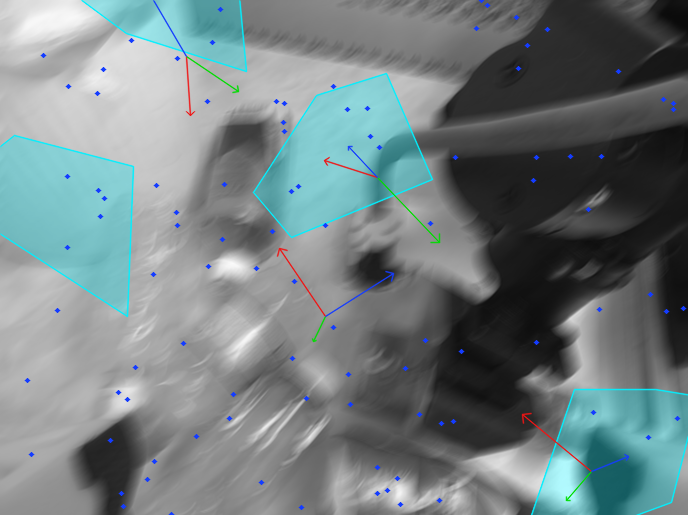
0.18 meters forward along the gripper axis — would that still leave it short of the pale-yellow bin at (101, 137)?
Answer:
Yes
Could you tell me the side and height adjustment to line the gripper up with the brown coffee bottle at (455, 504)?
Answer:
Right: 0.050 meters and down: 0.134 meters
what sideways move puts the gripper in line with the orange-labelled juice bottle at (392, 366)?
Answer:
Right: 0.020 meters
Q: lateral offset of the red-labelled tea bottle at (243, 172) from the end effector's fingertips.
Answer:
Left: 0.094 meters
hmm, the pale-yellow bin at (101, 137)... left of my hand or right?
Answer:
Left
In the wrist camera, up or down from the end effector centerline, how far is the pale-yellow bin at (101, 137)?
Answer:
Up: 0.025 meters
